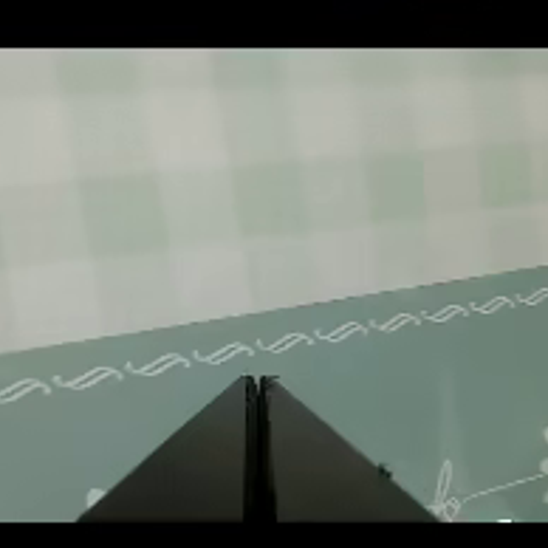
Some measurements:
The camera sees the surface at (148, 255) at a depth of 0.339 metres.
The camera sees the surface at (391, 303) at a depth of 0.392 metres.
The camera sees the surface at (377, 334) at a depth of 0.389 metres.
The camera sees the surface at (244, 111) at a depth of 0.356 metres.
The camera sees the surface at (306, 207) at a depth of 0.371 metres.
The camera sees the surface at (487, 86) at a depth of 0.413 metres.
